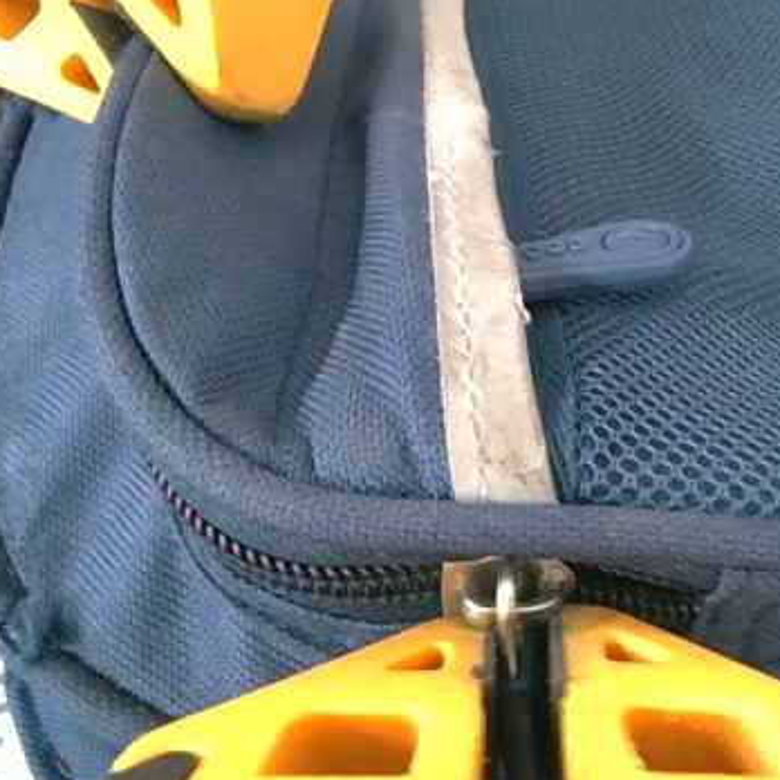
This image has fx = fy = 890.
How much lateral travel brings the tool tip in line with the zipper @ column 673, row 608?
That's 1.5 centimetres right.
